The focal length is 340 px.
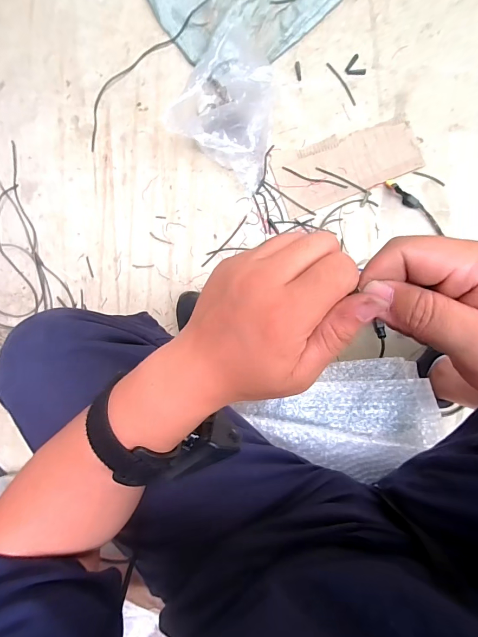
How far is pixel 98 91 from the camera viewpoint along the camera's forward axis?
0.816 meters

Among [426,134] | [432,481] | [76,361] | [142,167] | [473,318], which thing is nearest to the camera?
[473,318]

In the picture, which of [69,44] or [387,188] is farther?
[69,44]

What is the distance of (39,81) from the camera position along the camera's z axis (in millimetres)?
839

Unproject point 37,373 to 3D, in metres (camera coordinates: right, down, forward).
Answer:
(-0.169, 0.046, 0.284)

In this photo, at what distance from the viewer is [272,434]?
0.477 metres

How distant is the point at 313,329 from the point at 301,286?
24mm

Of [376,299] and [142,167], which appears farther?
[142,167]

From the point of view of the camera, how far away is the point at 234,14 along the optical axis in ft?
2.430

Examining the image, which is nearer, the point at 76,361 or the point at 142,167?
the point at 76,361

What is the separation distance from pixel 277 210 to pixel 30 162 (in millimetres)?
624

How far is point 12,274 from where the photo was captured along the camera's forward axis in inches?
33.19

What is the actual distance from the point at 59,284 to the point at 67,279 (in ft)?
0.076

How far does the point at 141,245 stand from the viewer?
796 millimetres

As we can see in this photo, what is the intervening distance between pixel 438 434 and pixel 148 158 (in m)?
0.806

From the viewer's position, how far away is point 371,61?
0.732 metres

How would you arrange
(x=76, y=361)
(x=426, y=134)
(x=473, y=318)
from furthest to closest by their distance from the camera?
(x=426, y=134) > (x=76, y=361) > (x=473, y=318)

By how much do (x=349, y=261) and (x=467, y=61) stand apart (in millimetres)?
852

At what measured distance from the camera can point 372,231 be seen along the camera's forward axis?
72.9cm

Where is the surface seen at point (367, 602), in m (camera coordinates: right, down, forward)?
(0.091, 0.201, 0.240)

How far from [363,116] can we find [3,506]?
2.853ft

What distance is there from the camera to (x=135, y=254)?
0.801 meters

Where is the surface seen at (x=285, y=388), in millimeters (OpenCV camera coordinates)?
(24, 37, 178)
